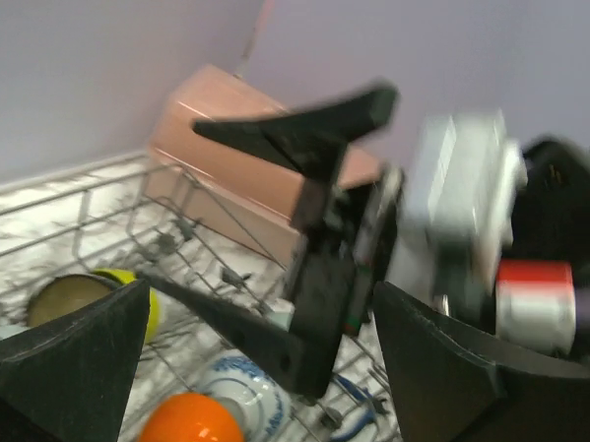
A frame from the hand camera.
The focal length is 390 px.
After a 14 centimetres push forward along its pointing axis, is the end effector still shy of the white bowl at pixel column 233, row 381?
No
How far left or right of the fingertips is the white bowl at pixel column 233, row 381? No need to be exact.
4 centimetres to the left
